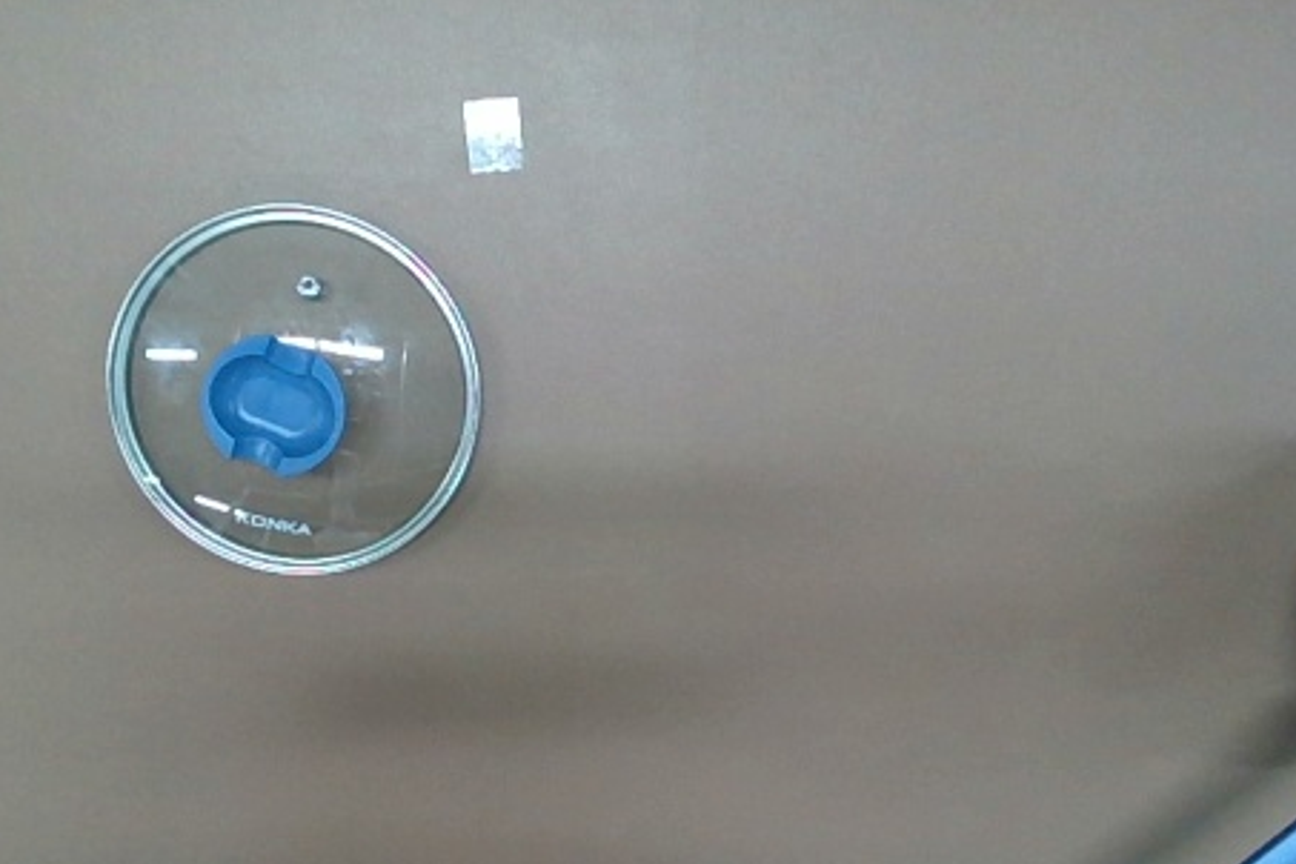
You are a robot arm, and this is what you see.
[request] How far is the lid @ (293,390) to the small white tag @ (502,135)? Use a full sentence.
[reply] The lid and the small white tag are 14.9 cm apart.
[request] Check whether the lid measures more than 9 cm from side to side.
[reply] yes
[request] Quick one: depth of the small white tag? Use a full sentence.
[reply] The small white tag is at a depth of 49.6 cm.
